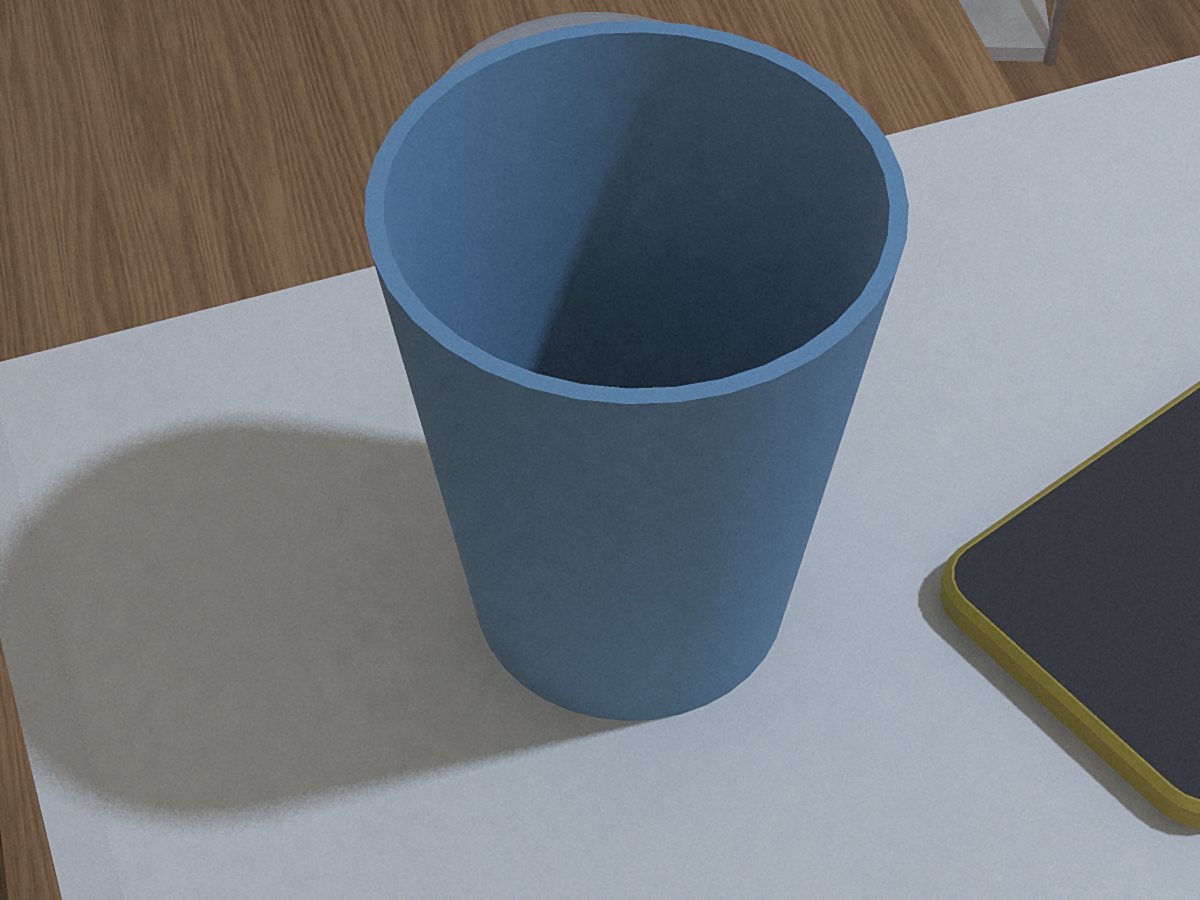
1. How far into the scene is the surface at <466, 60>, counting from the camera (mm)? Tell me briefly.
Estimated at 1245mm.
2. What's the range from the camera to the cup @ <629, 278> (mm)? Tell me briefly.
Estimated at 423mm.
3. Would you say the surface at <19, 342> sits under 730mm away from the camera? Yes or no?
No.
